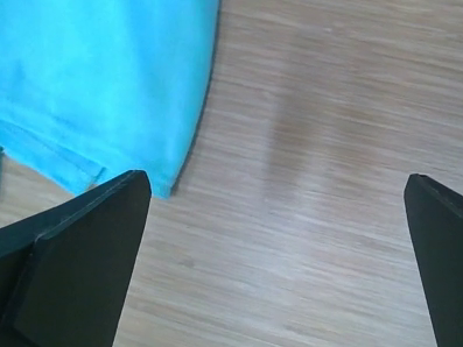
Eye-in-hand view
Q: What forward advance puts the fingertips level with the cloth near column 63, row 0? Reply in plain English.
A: The fingertips would come level with the cloth near column 63, row 0 after a forward move of 16.1cm.
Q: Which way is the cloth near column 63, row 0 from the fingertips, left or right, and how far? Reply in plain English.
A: Measured sideways from the fingers, the position of the cloth near column 63, row 0 is 13.5cm left.
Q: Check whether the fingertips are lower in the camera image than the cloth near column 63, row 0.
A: Yes.
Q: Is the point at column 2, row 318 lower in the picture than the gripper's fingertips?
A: Yes.
